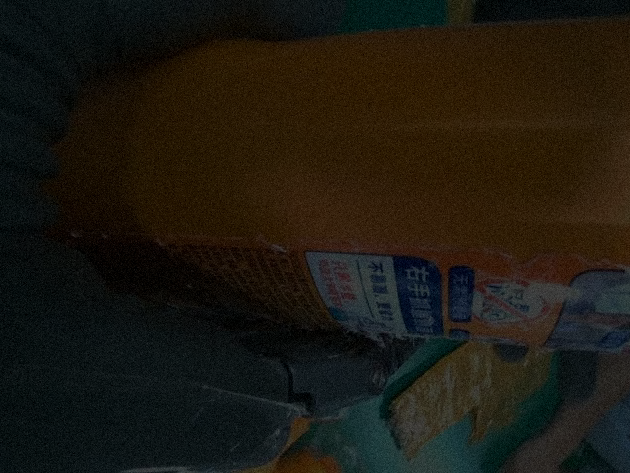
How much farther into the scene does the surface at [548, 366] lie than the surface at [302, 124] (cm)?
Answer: 48.5
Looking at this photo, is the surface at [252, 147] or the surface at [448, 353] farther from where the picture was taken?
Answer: surface at [448, 353]
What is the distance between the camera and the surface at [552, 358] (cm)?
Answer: 55.7
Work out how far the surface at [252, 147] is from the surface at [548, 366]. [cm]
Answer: 62.1
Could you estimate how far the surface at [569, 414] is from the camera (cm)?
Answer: 63.4
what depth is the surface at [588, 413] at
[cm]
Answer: 62.4
